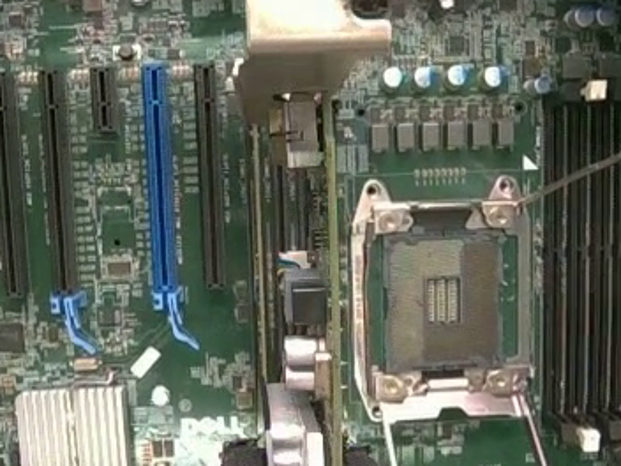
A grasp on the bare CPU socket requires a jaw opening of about 7.7 centimeters.
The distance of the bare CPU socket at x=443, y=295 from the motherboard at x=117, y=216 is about 14.0 centimeters.
